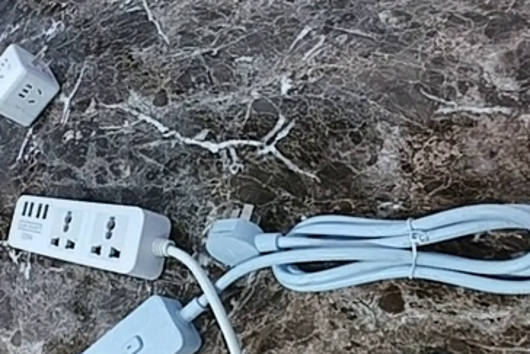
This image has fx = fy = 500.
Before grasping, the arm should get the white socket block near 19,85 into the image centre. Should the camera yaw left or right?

left

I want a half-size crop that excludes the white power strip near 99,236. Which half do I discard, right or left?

left

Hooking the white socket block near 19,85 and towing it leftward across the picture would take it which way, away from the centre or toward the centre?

away from the centre

